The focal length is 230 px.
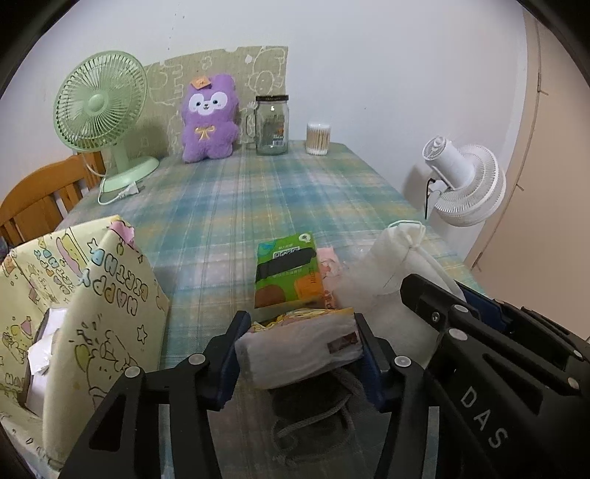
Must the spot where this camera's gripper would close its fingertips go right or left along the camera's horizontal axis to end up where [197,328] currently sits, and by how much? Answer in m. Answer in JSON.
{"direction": "left", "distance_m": 0.081}

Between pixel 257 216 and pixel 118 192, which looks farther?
pixel 118 192

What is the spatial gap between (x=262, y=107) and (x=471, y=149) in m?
0.63

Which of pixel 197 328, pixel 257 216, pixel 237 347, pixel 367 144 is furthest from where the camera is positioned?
pixel 367 144

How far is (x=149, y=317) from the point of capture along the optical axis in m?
0.13

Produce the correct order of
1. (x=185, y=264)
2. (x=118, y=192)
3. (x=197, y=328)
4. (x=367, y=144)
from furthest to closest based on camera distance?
(x=367, y=144) > (x=118, y=192) > (x=185, y=264) > (x=197, y=328)

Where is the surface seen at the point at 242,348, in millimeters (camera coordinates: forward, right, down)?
(85, -22, 37)

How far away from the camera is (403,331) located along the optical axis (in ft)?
0.40

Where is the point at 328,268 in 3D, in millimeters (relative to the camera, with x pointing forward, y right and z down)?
(208, 28, 9)

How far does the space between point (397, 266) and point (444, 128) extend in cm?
77.9

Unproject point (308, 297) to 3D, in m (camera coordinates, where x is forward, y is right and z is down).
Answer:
(0.158, 0.008, 0.027)

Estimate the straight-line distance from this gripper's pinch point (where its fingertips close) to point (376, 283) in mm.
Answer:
53

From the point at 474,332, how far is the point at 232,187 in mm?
363

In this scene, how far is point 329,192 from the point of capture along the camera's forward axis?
341 millimetres

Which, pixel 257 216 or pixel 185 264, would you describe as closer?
pixel 185 264

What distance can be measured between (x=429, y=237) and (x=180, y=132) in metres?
0.61

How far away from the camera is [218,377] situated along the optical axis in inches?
2.70

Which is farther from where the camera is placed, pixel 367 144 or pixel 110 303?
pixel 367 144

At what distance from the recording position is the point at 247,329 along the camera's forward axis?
0.343ft

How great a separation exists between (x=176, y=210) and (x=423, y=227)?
0.32 metres

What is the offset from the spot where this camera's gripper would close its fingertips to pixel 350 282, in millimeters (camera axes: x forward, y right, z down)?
(15, 35, -19)

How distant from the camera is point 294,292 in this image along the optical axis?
16.1 centimetres

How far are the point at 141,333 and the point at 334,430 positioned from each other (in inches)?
5.51

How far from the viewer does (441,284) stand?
0.364 ft

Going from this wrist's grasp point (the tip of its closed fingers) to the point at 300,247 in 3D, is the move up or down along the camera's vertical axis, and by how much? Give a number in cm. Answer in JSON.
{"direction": "up", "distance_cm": 4.4}

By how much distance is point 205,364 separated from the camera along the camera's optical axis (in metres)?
0.07

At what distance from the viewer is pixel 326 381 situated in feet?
0.41
